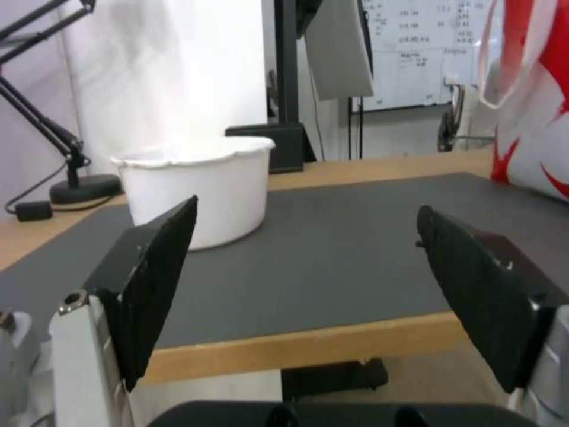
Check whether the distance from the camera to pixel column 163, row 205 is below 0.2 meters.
Nope.

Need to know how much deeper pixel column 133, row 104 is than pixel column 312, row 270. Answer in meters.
Approx. 0.494 meters.

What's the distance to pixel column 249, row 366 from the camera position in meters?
Approx. 0.257 meters.

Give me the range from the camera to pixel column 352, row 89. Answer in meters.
Approx. 1.932 meters.

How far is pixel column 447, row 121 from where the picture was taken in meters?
Approx. 2.311 meters.

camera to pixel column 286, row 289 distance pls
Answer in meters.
Approx. 0.303 meters.

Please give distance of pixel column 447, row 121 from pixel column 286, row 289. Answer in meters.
Approx. 2.471 meters.

